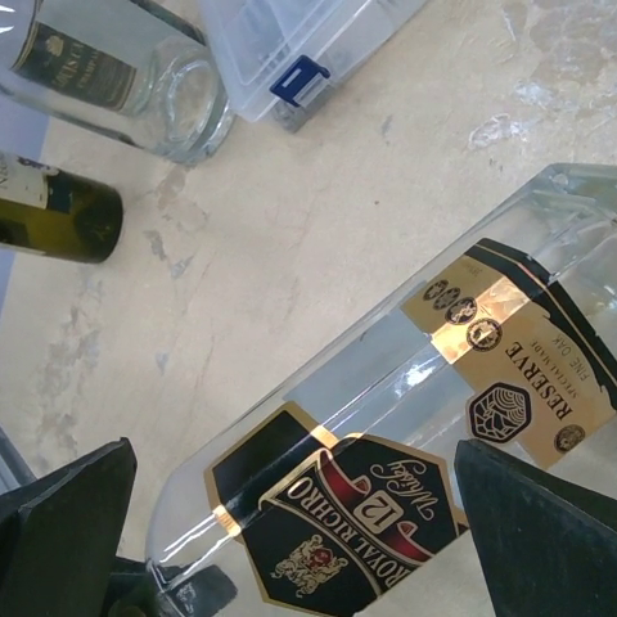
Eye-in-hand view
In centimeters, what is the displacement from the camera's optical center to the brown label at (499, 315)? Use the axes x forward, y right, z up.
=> 14.1, 5.0, 0.0
